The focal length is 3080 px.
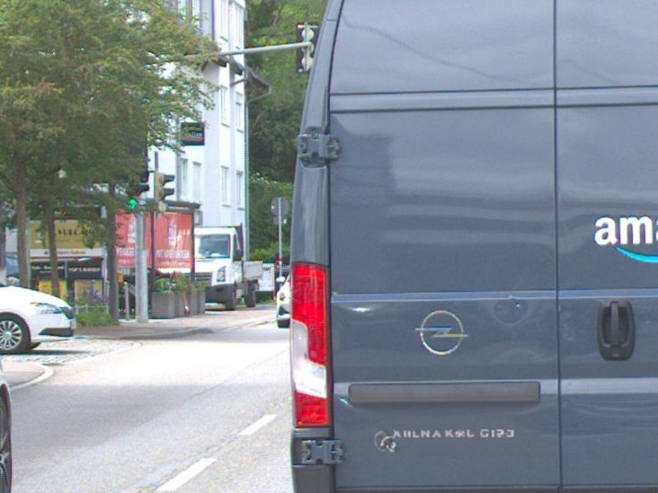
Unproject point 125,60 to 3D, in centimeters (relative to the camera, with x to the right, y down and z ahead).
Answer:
(-358, -324, 5453)

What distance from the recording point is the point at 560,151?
10928mm

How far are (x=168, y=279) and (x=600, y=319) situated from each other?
5729cm

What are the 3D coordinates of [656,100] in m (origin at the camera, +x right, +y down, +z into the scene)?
(1.16, -0.52, 10.88)

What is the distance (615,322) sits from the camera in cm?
1086

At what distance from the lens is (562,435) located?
35.6 ft

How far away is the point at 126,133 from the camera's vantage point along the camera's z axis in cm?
5758

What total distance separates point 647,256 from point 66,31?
4485 centimetres

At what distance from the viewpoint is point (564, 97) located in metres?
10.9

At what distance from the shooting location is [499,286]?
10963mm

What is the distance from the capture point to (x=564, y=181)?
10.9 meters

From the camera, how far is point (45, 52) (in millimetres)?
53471

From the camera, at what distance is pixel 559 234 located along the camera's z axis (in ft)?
35.8

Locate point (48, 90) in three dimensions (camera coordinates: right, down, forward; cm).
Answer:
(-478, -265, 5293)
